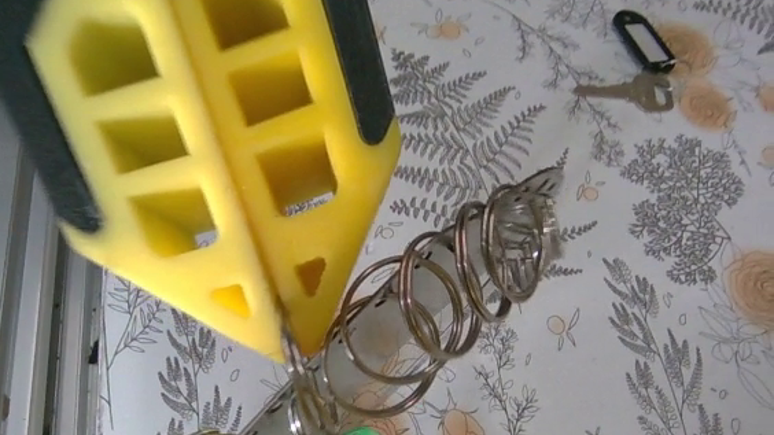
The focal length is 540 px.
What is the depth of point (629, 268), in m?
0.25
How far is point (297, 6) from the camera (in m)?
0.07
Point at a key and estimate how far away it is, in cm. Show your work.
Pixel: (651, 92)
Endpoints: (574, 92), (671, 92)
Span in pixels = 671 - 574 = 97 px
Actual span: about 5.3 cm
Depth = focal length * actual span / span in pixels = 540 * 5.3 / 97 = 29.5 cm
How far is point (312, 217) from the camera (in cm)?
8.1
